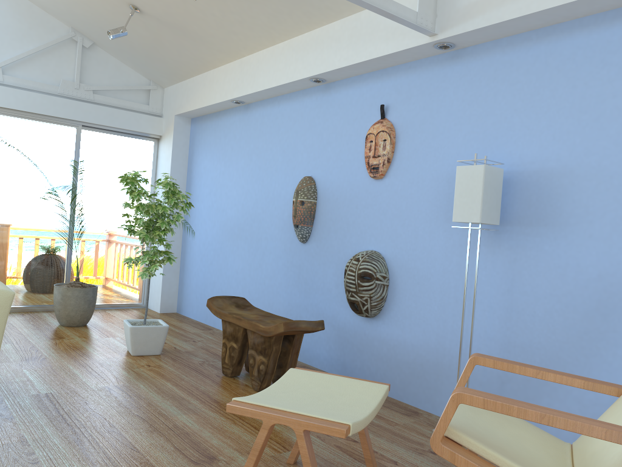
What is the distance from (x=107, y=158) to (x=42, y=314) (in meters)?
1.78

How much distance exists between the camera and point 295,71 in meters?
4.21

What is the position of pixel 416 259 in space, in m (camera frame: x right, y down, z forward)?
(0.67, 0.16, 3.41)

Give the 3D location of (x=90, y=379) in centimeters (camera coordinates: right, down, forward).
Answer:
(-139, 92, 339)

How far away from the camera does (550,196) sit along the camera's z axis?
2.75 meters

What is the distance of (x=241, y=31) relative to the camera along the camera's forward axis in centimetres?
445

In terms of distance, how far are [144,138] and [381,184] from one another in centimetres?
354

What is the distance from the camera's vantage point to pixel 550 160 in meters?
2.76

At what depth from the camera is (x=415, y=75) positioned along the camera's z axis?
3.51 m

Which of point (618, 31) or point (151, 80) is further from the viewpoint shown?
point (151, 80)

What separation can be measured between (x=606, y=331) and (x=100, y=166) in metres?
5.16

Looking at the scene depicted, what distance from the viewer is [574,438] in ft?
8.48

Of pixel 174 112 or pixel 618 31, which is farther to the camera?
pixel 174 112

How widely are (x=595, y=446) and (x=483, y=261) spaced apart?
1361 millimetres

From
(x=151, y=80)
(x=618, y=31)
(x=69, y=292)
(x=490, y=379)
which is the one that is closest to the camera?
(x=618, y=31)

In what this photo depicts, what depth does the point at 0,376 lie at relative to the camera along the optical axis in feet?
10.9

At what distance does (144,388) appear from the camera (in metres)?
3.31

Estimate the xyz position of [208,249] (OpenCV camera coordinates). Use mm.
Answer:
(-1062, 167, 5589)

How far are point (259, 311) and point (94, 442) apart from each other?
158 cm

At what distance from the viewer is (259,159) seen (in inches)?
194

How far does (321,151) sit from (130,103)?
2.87 metres

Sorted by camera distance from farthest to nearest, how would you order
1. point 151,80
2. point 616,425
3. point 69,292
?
point 151,80 → point 69,292 → point 616,425

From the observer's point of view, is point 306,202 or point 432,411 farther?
point 306,202
